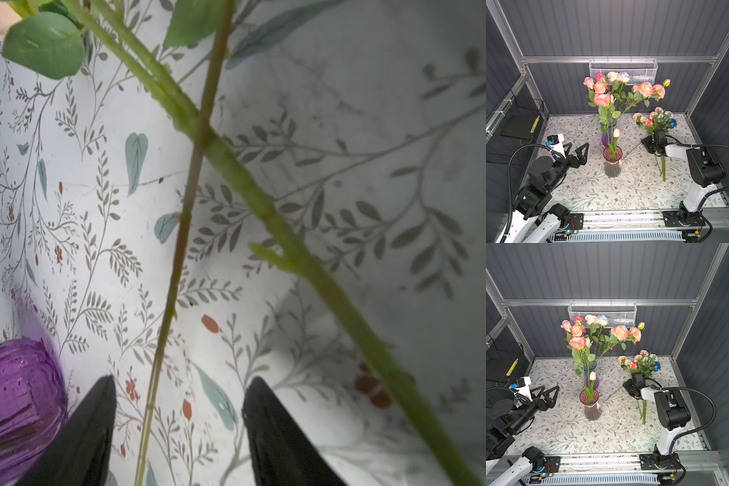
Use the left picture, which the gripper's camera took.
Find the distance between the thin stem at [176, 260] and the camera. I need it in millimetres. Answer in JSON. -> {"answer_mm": 131}
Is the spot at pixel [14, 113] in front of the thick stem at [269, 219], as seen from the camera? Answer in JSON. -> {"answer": false}
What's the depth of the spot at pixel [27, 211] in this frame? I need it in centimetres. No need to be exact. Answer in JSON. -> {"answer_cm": 21}
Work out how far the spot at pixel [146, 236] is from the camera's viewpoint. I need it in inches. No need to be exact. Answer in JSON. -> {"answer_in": 5}
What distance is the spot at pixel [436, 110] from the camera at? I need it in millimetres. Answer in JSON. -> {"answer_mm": 81}
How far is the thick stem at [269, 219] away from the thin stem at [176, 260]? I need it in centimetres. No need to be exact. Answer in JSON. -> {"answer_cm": 5}
